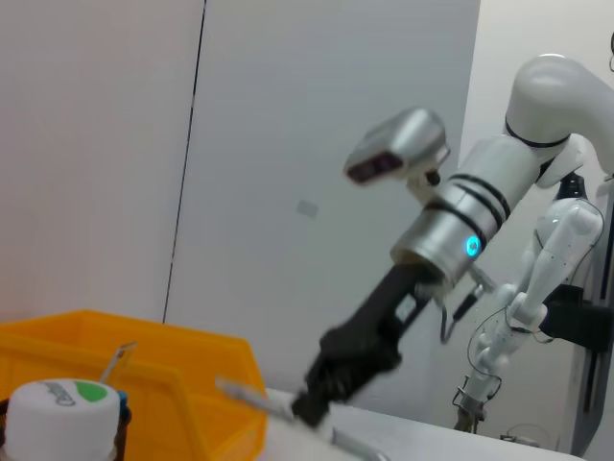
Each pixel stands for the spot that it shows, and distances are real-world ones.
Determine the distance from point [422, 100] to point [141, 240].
Roughly 437 mm.

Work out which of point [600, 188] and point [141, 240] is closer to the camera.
I'd say point [141, 240].

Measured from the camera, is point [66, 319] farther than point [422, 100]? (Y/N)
N.

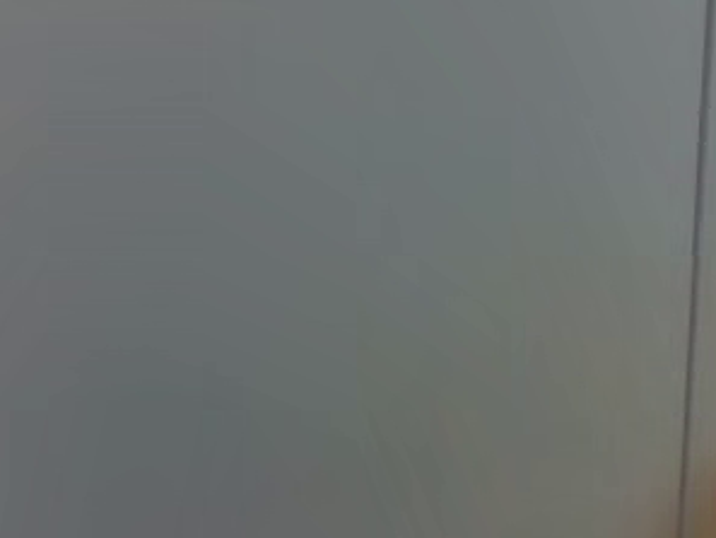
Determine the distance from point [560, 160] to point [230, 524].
Roughly 130 mm.

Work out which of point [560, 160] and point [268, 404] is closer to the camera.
I'd say point [268, 404].

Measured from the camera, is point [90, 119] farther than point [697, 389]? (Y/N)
N.

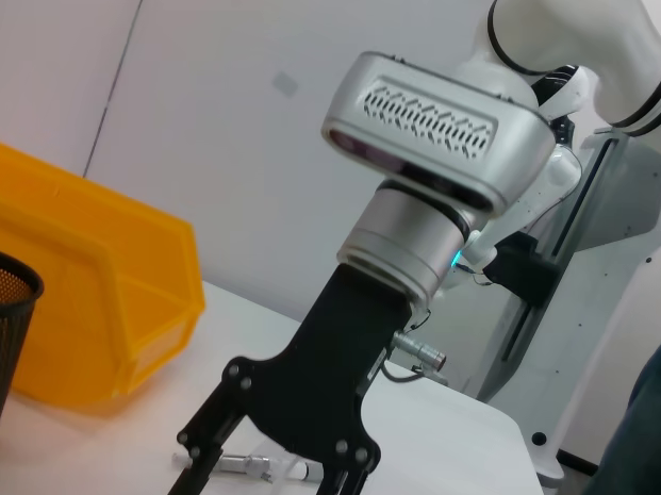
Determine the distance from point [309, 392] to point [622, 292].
Roughly 1806 mm.

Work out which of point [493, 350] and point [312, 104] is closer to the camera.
I'd say point [312, 104].

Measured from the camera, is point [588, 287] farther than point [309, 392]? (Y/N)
Y.

